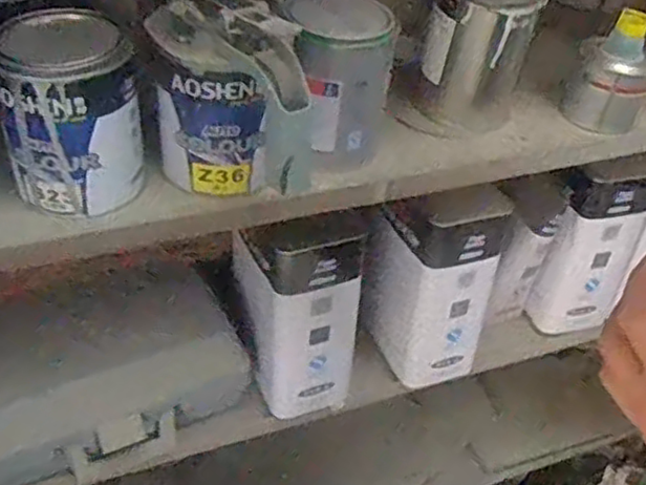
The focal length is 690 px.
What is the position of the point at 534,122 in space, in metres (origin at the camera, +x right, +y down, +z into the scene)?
(0.224, -0.127, 0.737)

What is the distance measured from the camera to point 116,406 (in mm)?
743

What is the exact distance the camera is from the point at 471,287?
2.649 feet

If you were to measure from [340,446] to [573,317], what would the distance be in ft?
1.644

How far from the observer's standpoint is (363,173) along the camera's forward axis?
0.643m

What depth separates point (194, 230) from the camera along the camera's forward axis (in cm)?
60.3

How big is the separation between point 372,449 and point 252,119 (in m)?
0.861

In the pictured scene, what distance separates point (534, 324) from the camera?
1000mm

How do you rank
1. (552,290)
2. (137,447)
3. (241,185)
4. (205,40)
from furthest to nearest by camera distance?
1. (552,290)
2. (137,447)
3. (241,185)
4. (205,40)

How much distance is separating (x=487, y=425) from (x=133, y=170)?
3.123ft

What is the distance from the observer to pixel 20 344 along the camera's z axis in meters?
0.715

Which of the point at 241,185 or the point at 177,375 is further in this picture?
the point at 177,375

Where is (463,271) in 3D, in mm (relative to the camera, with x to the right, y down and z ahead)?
(158, 33, 785)

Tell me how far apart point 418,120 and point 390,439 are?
0.733m

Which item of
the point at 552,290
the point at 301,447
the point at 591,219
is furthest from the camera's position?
the point at 301,447

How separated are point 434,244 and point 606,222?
248mm

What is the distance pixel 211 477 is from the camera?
3.846ft

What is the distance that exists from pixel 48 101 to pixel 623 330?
1.343 ft

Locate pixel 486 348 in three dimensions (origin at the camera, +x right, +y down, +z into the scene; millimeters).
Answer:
(238, 154, 1018)

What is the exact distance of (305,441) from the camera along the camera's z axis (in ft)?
4.092

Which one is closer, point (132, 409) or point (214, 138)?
point (214, 138)

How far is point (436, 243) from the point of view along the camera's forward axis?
0.779 m
